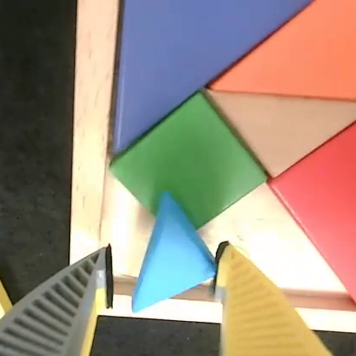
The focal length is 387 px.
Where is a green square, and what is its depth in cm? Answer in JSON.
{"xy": [191, 162], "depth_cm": 11.7}
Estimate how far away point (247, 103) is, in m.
0.11
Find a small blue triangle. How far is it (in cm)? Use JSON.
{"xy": [172, 248], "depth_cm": 11.6}
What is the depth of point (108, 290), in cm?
11.9
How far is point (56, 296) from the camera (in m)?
0.10
